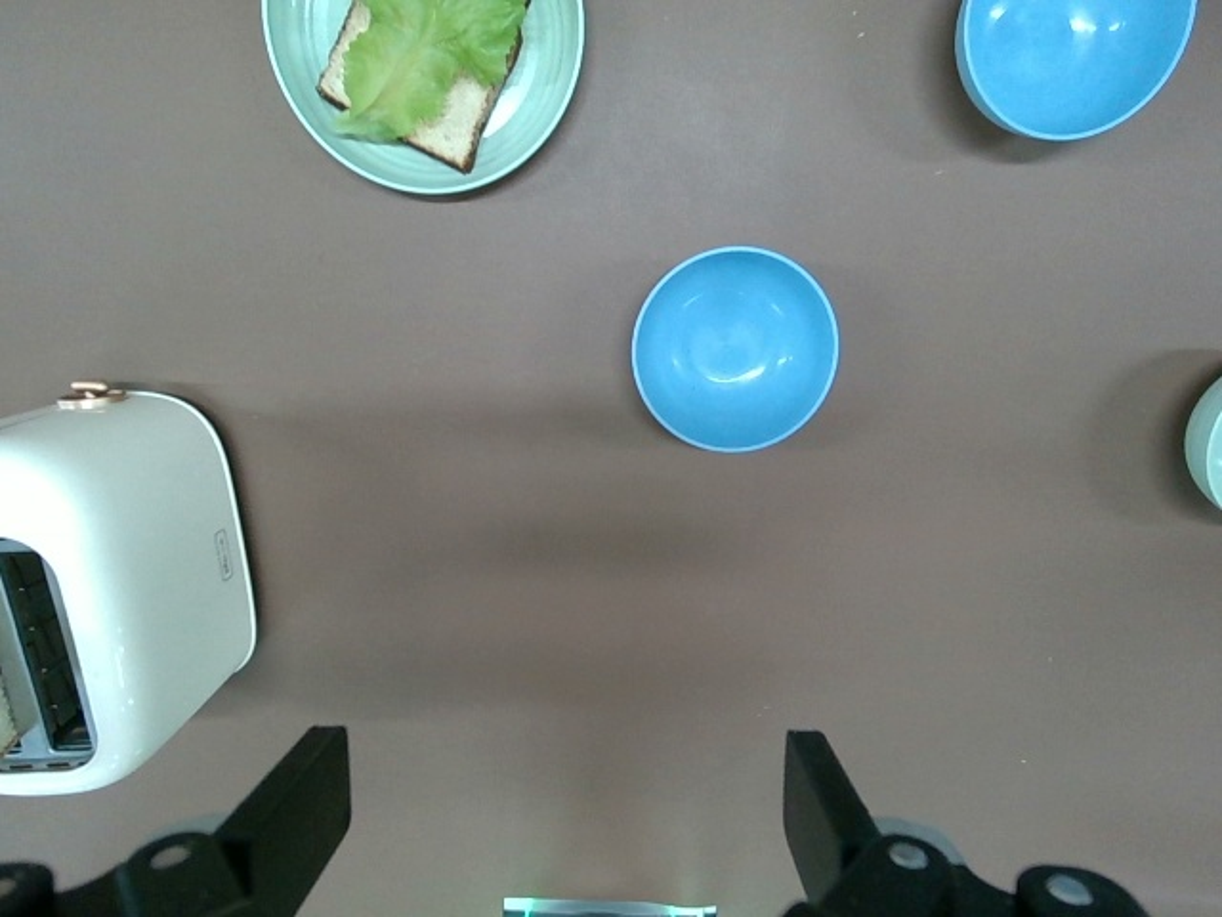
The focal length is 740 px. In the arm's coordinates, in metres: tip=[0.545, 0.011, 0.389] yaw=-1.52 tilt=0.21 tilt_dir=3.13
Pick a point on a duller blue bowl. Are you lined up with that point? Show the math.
Duller blue bowl: at (736, 339)
Where the gripper would land: (609, 391)
Error right in the image ≈ 0.090 m
Error up in the image ≈ 0.037 m
Image right, in the arm's axes = (cos(yaw), sin(yaw)) = (cos(-1.52), sin(-1.52)) = (0.051, -0.999)
Image up, in the arm's axes = (-sin(yaw), cos(yaw)) = (0.999, 0.051)
Move = error right × image right + error up × image up = 0.090 × (0.051, -0.999) + 0.037 × (0.999, 0.051) = (0.042, -0.088) m
New position = tip + move = (0.545, 0.011) + (0.042, -0.088) = (0.587, -0.077) m
Distance to move = √(0.042² + (-0.088)²) = 0.098 m
Lined up (within 0.02 m)? 0.098 ≥ 0.02, so no
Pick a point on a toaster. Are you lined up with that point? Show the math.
Toaster: at (125, 572)
Where the gripper would land: (609, 391)
Error right in the image ≈ -0.278 m
Error up in the image ≈ -0.071 m
Image right, in the arm's axes = (cos(yaw), sin(yaw)) = (cos(-1.52), sin(-1.52)) = (0.051, -0.999)
Image up, in the arm's axes = (-sin(yaw), cos(yaw)) = (0.999, 0.051)
Move = error right × image right + error up × image up = -0.278 × (0.051, -0.999) + (-0.071) × (0.999, 0.051) = (-0.085, 0.274) m
New position = tip + move = (0.545, 0.011) + (-0.085, 0.274) = (0.460, 0.285) m
Distance to move = √((-0.085)² + 0.274²) = 0.287 m
Lined up (within 0.02 m)? 0.287 ≥ 0.02, so no
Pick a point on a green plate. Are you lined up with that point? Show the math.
Green plate: at (396, 167)
Where the gripper would land: (609, 391)
Error right in the image ≈ -0.137 m
Error up in the image ≈ 0.155 m
Image right, in the arm's axes = (cos(yaw), sin(yaw)) = (cos(-1.52), sin(-1.52)) = (0.051, -0.999)
Image up, in the arm's axes = (-sin(yaw), cos(yaw)) = (0.999, 0.051)
Move = error right × image right + error up × image up = -0.137 × (0.051, -0.999) + 0.155 × (0.999, 0.051) = (0.148, 0.145) m
New position = tip + move = (0.545, 0.011) + (0.148, 0.145) = (0.693, 0.156) m
Distance to move = √(0.148² + 0.145²) = 0.207 m
Lined up (within 0.02 m)? 0.207 ≥ 0.02, so no
